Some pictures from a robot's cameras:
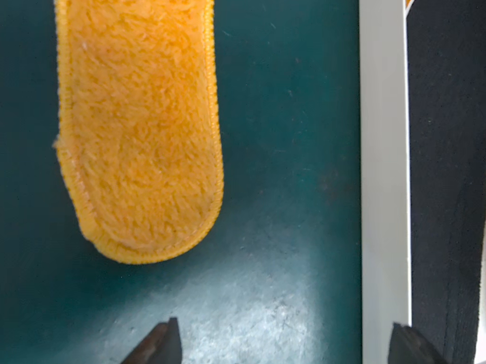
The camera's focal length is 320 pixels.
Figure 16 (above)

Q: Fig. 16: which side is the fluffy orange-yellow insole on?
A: Left.
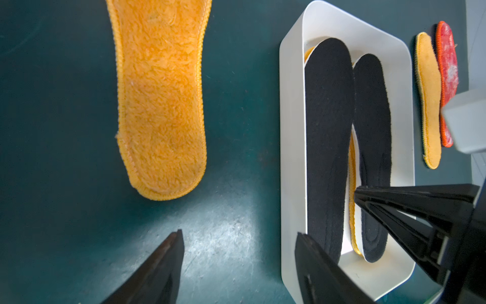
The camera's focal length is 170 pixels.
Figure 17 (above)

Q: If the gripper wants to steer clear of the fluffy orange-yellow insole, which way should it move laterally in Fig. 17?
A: Right.
